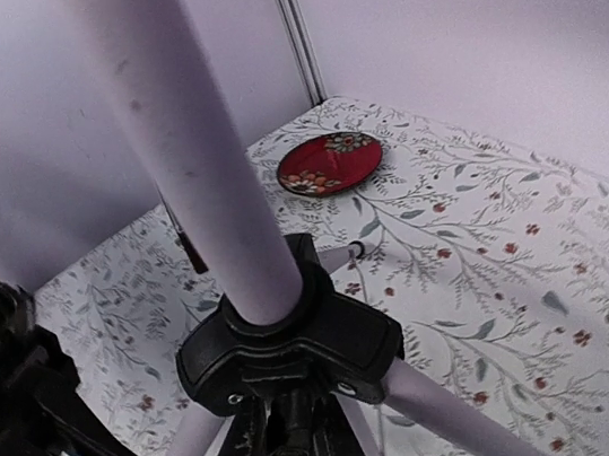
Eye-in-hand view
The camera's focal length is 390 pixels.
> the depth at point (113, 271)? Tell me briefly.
Relative to the camera, point (113, 271) sits at a depth of 0.536 m.
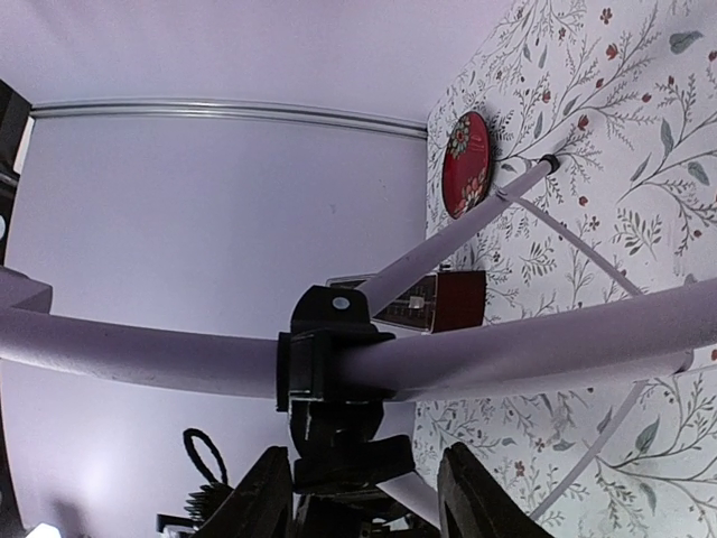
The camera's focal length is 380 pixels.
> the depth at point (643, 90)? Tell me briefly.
Relative to the camera, point (643, 90) sits at a depth of 0.217 m.
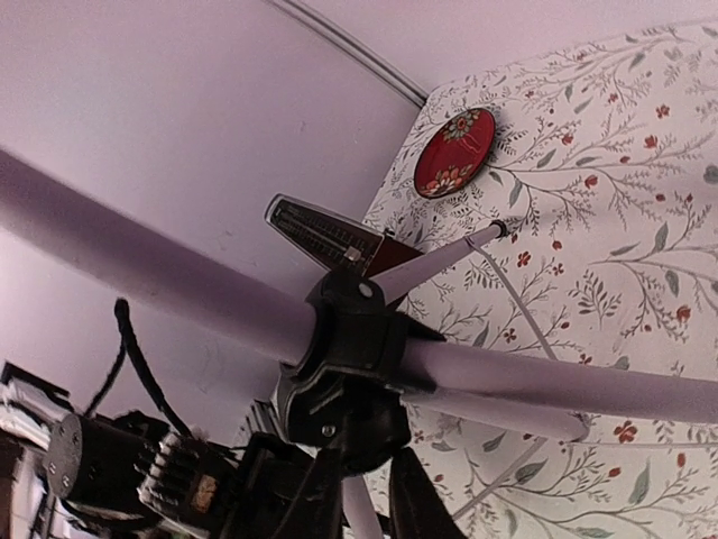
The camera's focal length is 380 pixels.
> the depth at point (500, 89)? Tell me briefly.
Relative to the camera, point (500, 89) sits at a depth of 0.516 m.
